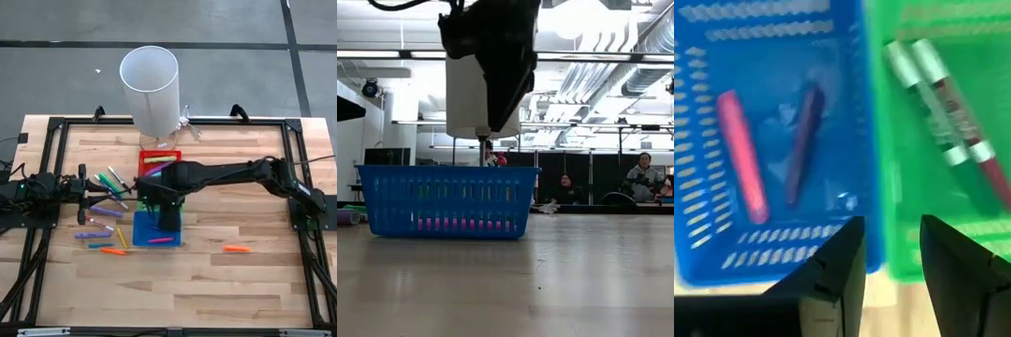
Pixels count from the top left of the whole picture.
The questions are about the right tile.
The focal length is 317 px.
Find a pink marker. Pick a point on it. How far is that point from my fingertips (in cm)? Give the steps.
Where the fingertips would meet: at (895, 229), depth ≈ 10.9 cm
Pink marker: at (741, 153), depth ≈ 20.5 cm
Ahead = object depth - fingertip depth = 20.5 - 10.9 = 9.6 cm
Right of the fingertips ≈ -9.1 cm
Down from the fingertips ≈ -3.2 cm
Straight-line distance = √(ahead² + right² + down²) = √(9.6² + (-9.1)² + (-3.2)²) = 13.6 cm
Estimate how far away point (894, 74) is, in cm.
20.4
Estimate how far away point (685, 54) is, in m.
0.180
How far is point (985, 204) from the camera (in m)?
0.222
